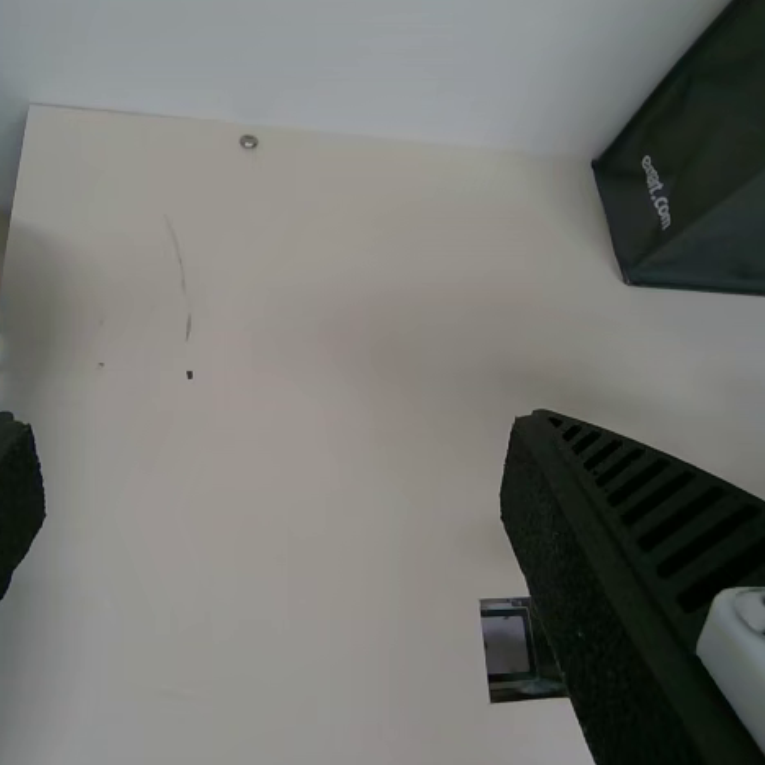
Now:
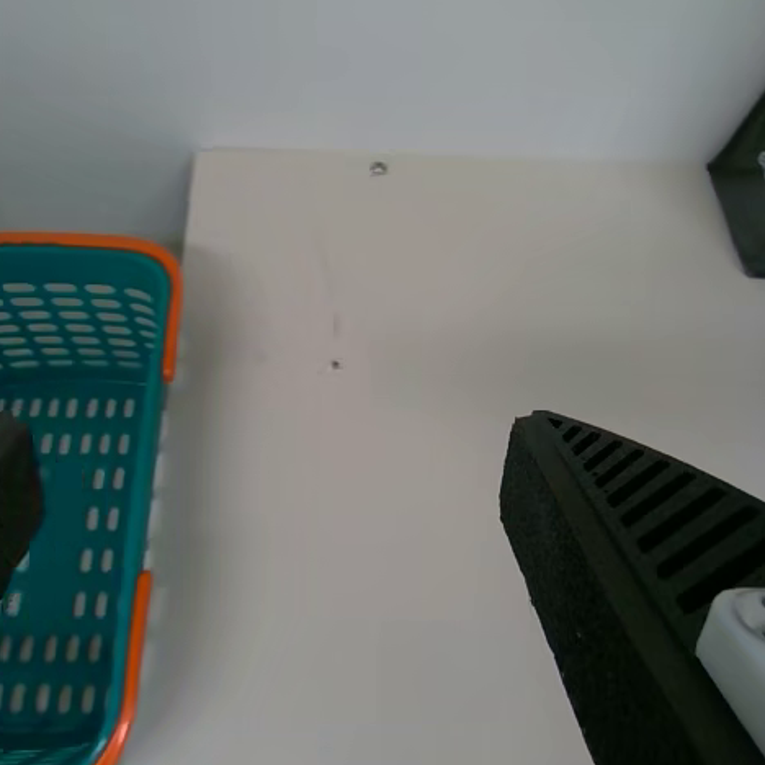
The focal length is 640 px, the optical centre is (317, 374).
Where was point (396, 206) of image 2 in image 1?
[266, 189]
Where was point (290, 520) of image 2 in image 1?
[129, 562]
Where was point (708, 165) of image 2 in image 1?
[593, 163]
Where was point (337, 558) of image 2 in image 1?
[184, 605]
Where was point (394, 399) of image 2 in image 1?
[256, 416]
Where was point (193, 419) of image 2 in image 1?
hidden
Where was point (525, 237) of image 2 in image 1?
[406, 231]
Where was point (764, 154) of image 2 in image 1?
[647, 158]
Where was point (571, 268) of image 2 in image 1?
[453, 269]
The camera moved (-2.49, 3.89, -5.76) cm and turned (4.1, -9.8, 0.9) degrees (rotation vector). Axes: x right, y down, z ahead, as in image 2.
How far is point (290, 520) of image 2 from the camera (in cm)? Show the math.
In image 1: (129, 562)
Lens distortion: small
Corrected for the turn = (129, 562) rotated by (-4.1, 9.8, -0.9) degrees = (244, 608)
Shift in y = 608 − 520 = 88 px
Pixels from centre = 608 − 374 = 234 px
Depth = (focal length × move down − pixels from centre × move ahead) ÷ shift = (640 × 3.89 − 234 × (-5.76)) ÷ 88 = (2489.6 − (-1347.84)) ÷ 88 = 3837.44 ÷ 88 = 43.6 cm
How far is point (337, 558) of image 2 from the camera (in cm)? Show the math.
In image 1: (184, 605)
Lens distortion: small
Corrected for the turn = (184, 605) rotated by (-4.1, 9.8, -0.9) degrees = (297, 654)
Shift in y = 654 − 558 = 96 px
Pixels from centre = 654 − 374 = 280 px
Depth = (focal length × move down − pixels from centre × move ahead) ÷ shift = (640 × 3.89 − 280 × (-5.76)) ÷ 96 = (2489.6 − (-1612.8)) ÷ 96 = 4102.4 ÷ 96 = 42.7 cm
